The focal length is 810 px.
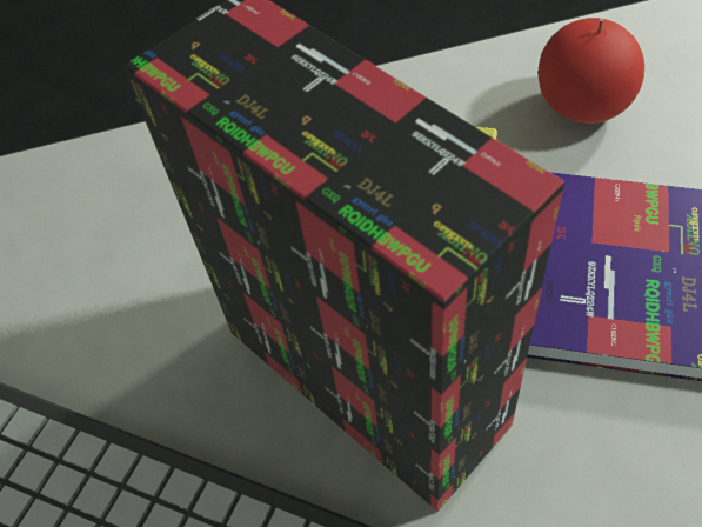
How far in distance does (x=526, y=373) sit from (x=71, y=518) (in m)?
0.247

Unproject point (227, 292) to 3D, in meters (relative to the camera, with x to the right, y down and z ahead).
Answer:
(-0.063, 0.015, 0.423)

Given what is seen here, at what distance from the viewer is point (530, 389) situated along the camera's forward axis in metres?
0.444

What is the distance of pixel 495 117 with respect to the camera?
0.563 meters

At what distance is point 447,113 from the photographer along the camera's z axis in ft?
0.934

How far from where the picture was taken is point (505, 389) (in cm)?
37.1

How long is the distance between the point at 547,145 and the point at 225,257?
0.264 m

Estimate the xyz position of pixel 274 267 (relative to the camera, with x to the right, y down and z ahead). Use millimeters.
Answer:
(-32, 2, 339)

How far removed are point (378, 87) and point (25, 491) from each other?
0.280 m

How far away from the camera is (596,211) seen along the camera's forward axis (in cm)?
49.1

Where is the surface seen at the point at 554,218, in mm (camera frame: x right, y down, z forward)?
(71, -16, 279)

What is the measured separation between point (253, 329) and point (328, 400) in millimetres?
56

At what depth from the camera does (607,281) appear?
1.514 ft

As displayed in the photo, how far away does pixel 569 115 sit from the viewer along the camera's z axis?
53.1 cm

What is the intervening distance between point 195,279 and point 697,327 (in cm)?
29.8

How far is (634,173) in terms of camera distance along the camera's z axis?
1.722ft

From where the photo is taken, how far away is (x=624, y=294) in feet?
1.495
